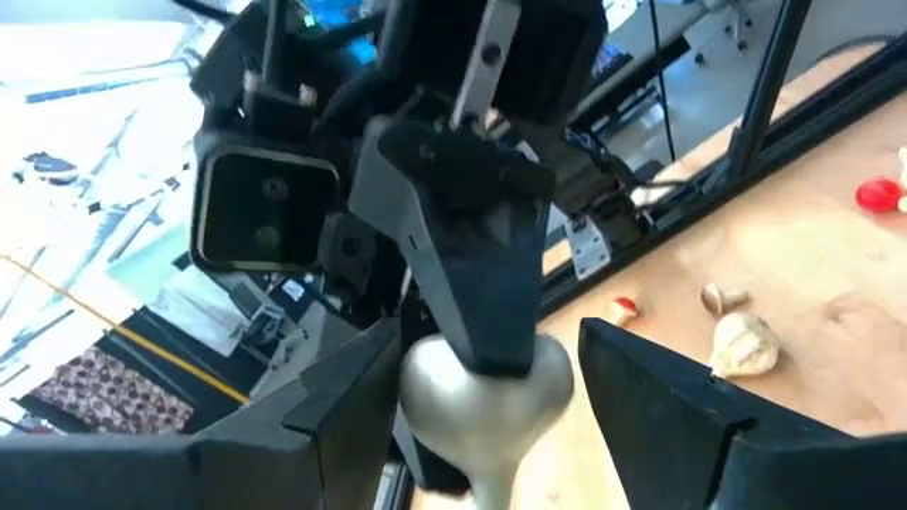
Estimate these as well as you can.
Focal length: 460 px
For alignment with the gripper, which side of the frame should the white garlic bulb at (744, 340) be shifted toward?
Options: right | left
left
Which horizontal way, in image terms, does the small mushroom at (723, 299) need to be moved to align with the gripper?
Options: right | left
left
